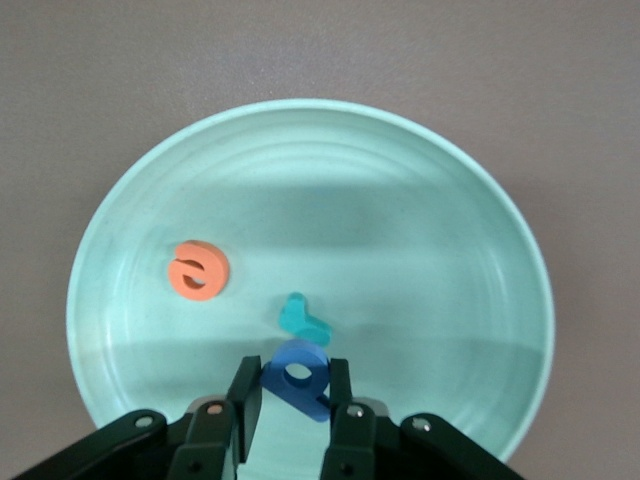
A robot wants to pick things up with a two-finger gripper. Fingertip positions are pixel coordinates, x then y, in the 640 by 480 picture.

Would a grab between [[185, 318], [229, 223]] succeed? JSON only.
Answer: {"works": true}

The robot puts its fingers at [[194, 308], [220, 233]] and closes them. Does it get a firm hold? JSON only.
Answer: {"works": true}

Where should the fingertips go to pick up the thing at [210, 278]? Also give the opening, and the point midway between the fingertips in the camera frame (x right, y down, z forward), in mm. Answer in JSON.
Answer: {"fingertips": [[167, 325], [235, 210]], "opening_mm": 65, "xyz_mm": [-56, 13, 175]}

